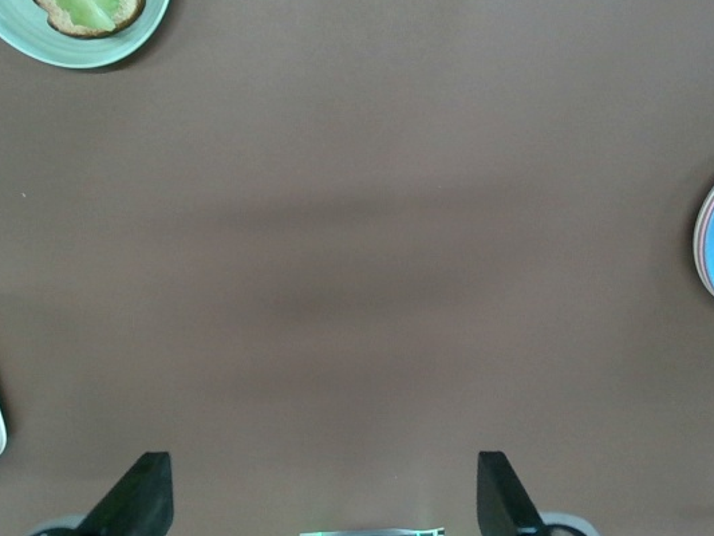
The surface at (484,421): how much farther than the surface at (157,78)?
132 millimeters
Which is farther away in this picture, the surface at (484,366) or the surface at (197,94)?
the surface at (484,366)
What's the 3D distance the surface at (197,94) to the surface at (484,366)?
431 millimeters
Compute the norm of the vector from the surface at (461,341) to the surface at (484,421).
116 millimeters
